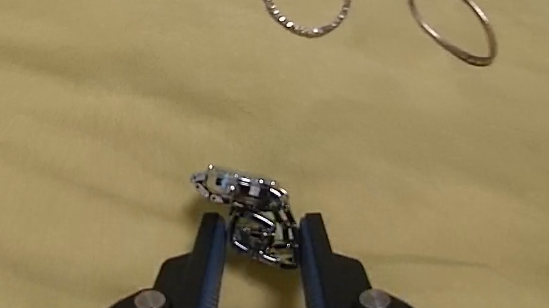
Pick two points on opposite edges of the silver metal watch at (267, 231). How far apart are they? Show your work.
True span ~ 3.7 cm
Edges: (228, 169), (291, 269)
Apparent span = sqrt((291 - 228)**2 + (269 - 169)**2) = 118 px
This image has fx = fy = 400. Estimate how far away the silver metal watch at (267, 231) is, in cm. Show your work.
Depth = focal length * true span / apparent span = 400 * 3.7 / 118 = 12.5 cm
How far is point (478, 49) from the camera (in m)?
0.22
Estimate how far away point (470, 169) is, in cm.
16.7
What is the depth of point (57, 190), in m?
0.12
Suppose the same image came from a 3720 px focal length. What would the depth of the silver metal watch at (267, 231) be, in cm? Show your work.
Depth = focal length * true span / apparent span = 3720 * 3.7 / 118 = 116.6 cm
